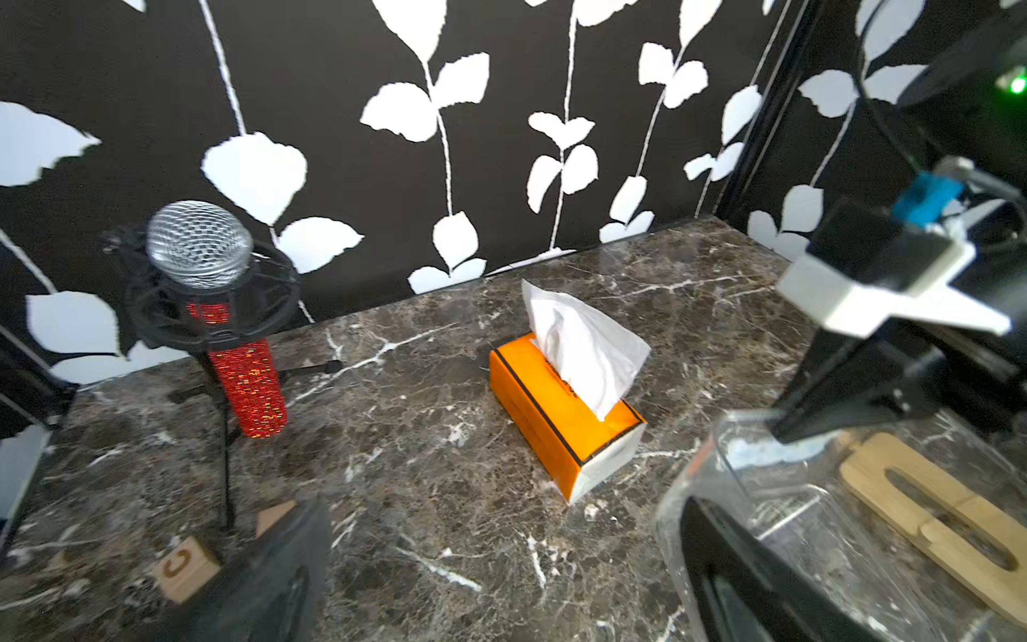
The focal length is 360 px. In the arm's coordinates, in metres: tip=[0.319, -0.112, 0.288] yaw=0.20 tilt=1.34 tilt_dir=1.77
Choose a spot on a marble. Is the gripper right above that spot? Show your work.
Marble: pixel (465, 556)
Going straight down, the gripper lands: below the image
Offset right in the image ≈ -0.029 m
Offset up in the image ≈ 0.077 m
Image right, in the arm's axes = (cos(yaw), sin(yaw)) = (cos(0.20), sin(0.20)) = (0.980, 0.199)
Image up, in the arm's axes = (-sin(yaw), cos(yaw)) = (-0.199, 0.980)
Move = offset right * image right + offset up * image up = -0.029 * (0.980, 0.199) + 0.077 * (-0.199, 0.980) = (-0.044, 0.070) m
New position = tip + move = (0.319, -0.112) + (-0.044, 0.070) = (0.275, -0.042) m
Distance to move = sqrt((-0.044)^2 + 0.070^2) = 0.083 m
Lined up (within 0.02 m)? 0.083 >= 0.02, so no
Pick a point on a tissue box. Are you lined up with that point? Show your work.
Tissue box: pixel (583, 446)
Going straight down, the gripper lands: below the image
Offset right in the image ≈ 0.075 m
Offset up in the image ≈ 0.135 m
Image right, in the arm's axes = (cos(yaw), sin(yaw)) = (cos(0.20), sin(0.20)) = (0.980, 0.199)
Image up, in the arm's axes = (-sin(yaw), cos(yaw)) = (-0.199, 0.980)
Move = offset right * image right + offset up * image up = 0.075 * (0.980, 0.199) + 0.135 * (-0.199, 0.980) = (0.047, 0.147) m
New position = tip + move = (0.319, -0.112) + (0.047, 0.147) = (0.366, 0.035) m
Distance to move = sqrt(0.047^2 + 0.147^2) = 0.154 m
Lined up (within 0.02 m)? 0.154 >= 0.02, so no
